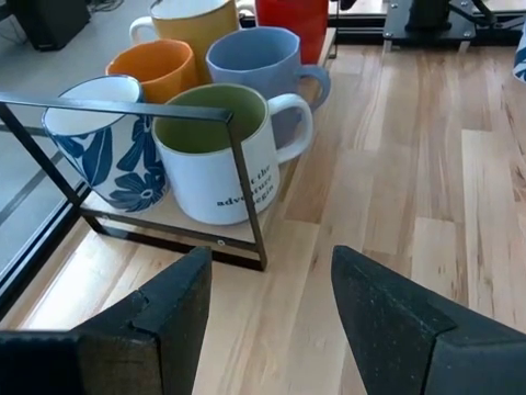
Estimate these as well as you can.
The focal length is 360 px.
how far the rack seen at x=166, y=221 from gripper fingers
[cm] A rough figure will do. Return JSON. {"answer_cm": 24}
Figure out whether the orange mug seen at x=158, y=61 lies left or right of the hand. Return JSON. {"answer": "left"}
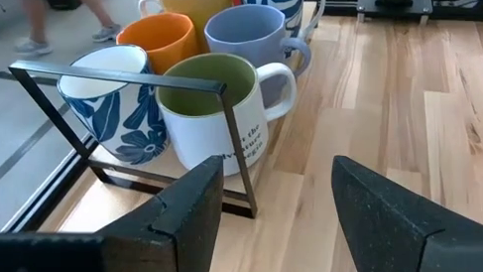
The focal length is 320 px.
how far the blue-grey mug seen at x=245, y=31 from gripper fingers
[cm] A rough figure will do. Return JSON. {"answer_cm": 30}
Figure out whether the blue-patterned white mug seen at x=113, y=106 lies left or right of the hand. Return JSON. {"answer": "left"}
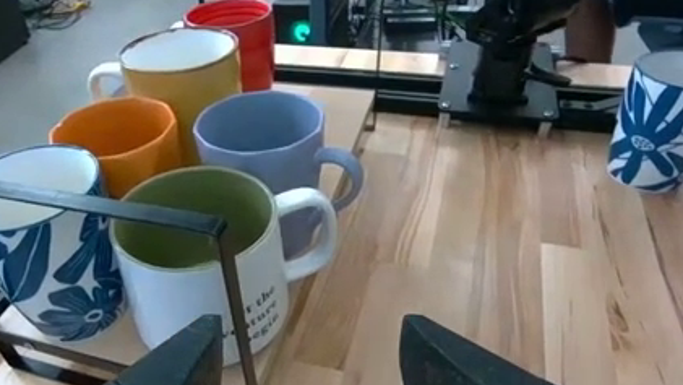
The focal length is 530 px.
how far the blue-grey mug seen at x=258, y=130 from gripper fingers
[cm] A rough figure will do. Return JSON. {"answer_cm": 30}
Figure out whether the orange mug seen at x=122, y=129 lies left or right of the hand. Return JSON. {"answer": "left"}
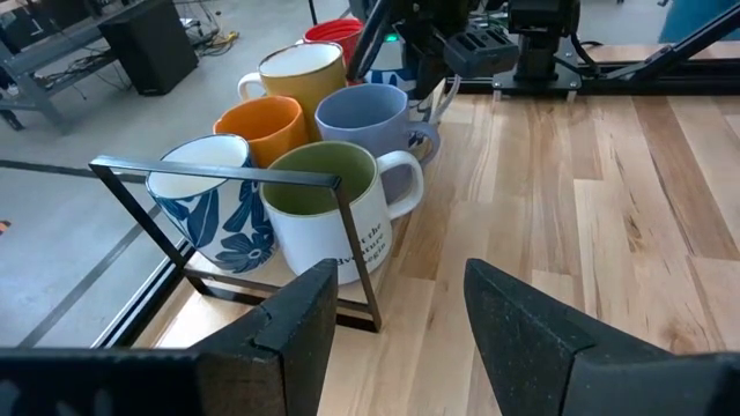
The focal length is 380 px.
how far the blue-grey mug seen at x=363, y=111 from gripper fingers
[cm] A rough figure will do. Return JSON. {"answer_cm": 30}
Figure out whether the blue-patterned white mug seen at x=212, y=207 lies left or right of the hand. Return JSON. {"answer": "left"}
